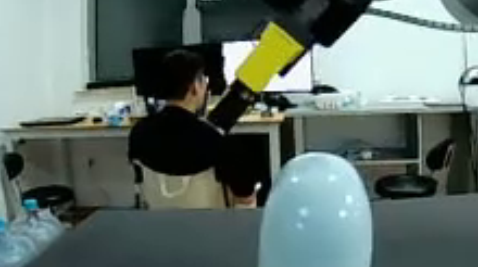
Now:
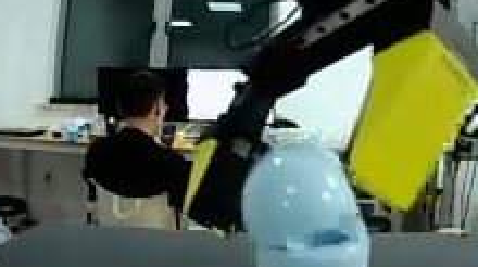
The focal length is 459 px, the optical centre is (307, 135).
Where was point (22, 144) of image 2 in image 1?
[63, 133]
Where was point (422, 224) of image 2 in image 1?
[467, 182]
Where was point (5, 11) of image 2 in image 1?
[33, 4]
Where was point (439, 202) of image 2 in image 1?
out of view
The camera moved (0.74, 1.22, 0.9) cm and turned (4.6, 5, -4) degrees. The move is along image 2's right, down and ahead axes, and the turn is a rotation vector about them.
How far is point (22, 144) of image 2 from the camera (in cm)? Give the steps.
Match in image 1: (63, 133)
Lens distortion: too large to triangulate
Depth by eye ≈ 204.7 cm
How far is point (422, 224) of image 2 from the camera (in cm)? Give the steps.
Match in image 1: (467, 182)
Lens distortion: too large to triangulate
Depth by eye ≈ 258.6 cm
